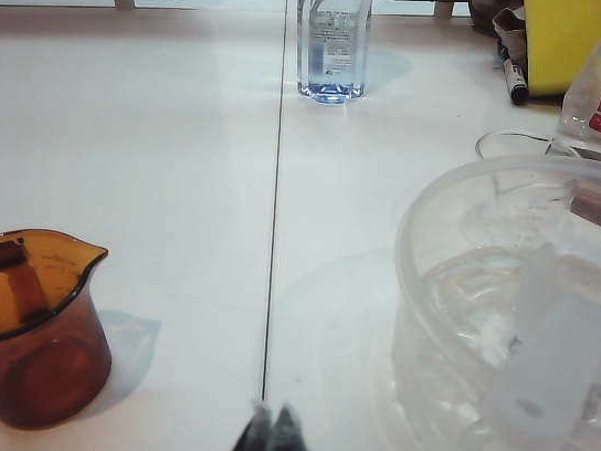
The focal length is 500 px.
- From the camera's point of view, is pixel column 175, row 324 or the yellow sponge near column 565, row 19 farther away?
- the yellow sponge near column 565, row 19
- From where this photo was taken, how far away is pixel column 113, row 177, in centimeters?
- 35.2 centimeters
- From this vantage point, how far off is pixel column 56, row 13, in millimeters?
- 614 millimeters
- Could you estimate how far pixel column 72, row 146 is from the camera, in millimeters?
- 382 millimeters
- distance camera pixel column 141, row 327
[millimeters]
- 252 millimeters
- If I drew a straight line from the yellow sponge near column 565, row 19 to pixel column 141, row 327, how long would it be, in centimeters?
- 43.2 centimeters
